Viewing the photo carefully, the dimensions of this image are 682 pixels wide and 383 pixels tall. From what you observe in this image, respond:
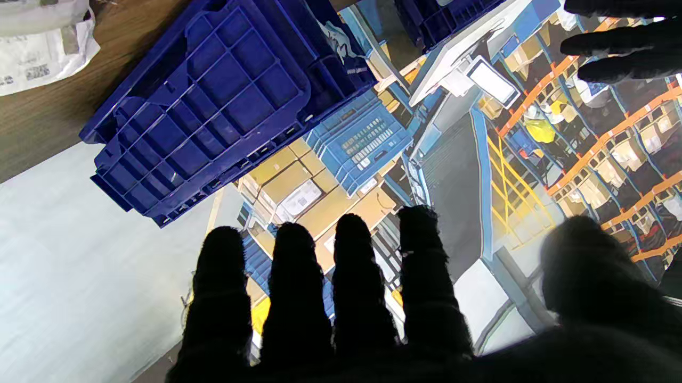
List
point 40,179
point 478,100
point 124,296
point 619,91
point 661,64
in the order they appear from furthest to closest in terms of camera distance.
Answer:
point 619,91 > point 478,100 > point 124,296 > point 40,179 > point 661,64

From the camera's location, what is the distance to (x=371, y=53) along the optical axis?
619mm

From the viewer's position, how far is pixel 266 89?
0.234 meters

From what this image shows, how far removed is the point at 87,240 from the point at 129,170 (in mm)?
207

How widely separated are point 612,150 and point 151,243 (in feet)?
3.850

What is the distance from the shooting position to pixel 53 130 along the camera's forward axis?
11.69 inches

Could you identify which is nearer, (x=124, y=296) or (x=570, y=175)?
(x=124, y=296)

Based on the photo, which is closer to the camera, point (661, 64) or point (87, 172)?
point (661, 64)

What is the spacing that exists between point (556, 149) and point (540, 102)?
0.134m

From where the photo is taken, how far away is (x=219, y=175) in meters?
0.289

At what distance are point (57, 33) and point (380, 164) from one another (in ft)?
1.592

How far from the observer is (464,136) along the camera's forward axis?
2.264 feet

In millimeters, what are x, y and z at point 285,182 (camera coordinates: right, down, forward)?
(-110, -11, 528)

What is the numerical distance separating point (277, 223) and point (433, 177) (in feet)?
1.154

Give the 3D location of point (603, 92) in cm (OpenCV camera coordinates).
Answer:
(77.6, -28.9, 86.5)

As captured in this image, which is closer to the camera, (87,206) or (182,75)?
(182,75)

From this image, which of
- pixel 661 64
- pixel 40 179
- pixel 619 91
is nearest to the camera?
pixel 661 64

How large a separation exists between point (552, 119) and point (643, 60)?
0.662 metres

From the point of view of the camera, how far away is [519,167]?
0.740 metres

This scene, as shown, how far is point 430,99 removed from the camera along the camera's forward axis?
0.662 m

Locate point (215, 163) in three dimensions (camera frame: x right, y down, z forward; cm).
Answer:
(-12.3, -2.3, 27.3)

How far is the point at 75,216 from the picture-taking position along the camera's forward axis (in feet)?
1.303

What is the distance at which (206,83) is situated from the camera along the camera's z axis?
0.240m
